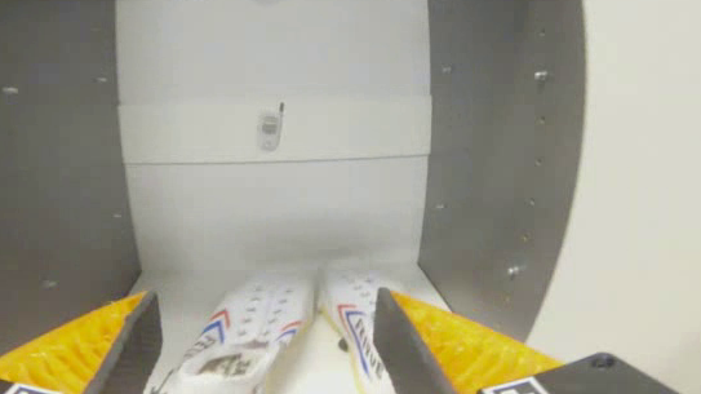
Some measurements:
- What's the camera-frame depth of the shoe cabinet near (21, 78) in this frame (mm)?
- That's 202 millimeters.
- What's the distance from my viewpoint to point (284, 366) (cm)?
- The camera is 33.3 centimeters from point (284, 366).
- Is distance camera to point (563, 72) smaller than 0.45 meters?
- yes
